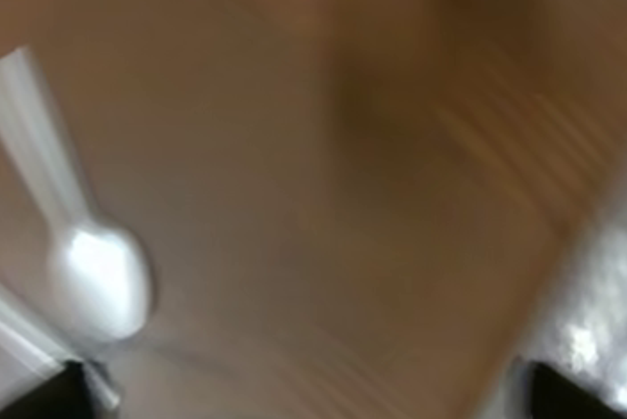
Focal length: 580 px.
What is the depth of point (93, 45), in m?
0.326
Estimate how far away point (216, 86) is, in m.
0.334
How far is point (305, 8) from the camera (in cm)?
34.1
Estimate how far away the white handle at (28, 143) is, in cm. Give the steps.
Actual size ≈ 3.1 cm
Edges: (10, 152), (61, 127)
Size in pixels = √((61 - 10)² + (152 - 127)²) = 57 px
Distance = focal length × actual size / size in pixels = 580 × 3.1 / 57 = 31.5 cm
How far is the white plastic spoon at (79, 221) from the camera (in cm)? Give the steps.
Actual size ≈ 17.0 cm
Edges: (10, 53), (126, 335)
Size in pixels = √((126 - 10)² + (335 - 53)²) = 305 px
Distance = focal length × actual size / size in pixels = 580 × 17.0 / 305 = 32.3 cm
